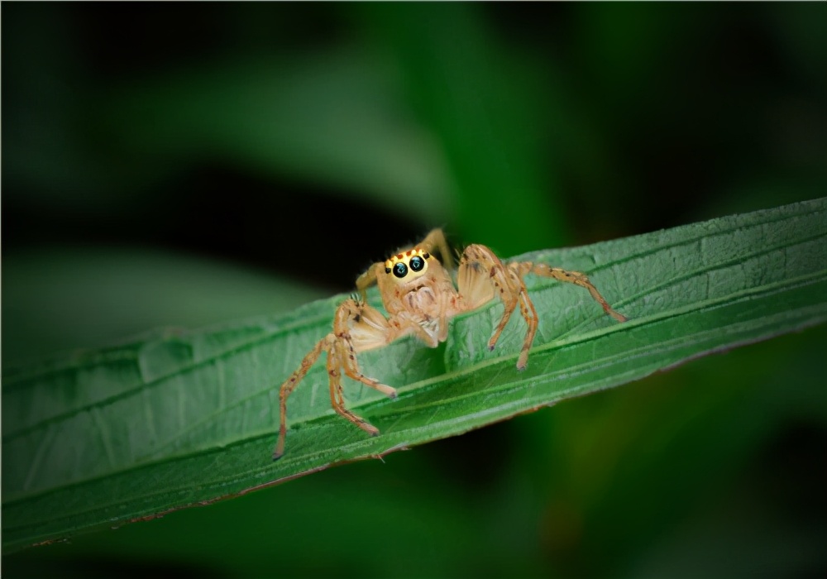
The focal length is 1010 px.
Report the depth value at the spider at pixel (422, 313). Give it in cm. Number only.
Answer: 5.3
